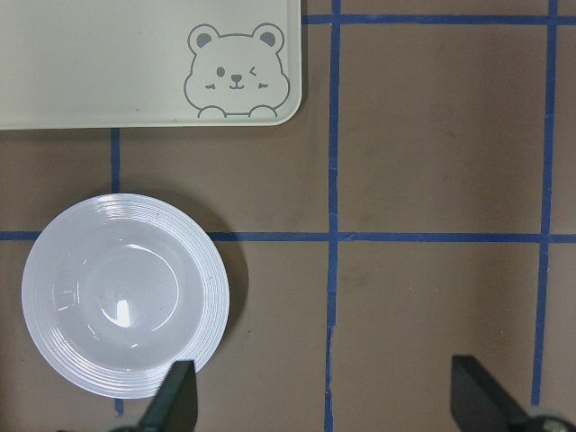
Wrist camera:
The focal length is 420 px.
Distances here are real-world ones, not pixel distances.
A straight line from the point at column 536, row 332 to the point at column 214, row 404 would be 380 millimetres long.
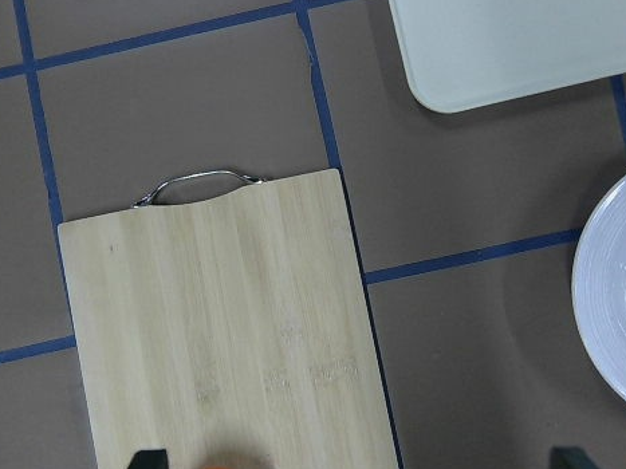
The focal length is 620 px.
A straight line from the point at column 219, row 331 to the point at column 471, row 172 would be 246 millimetres long.
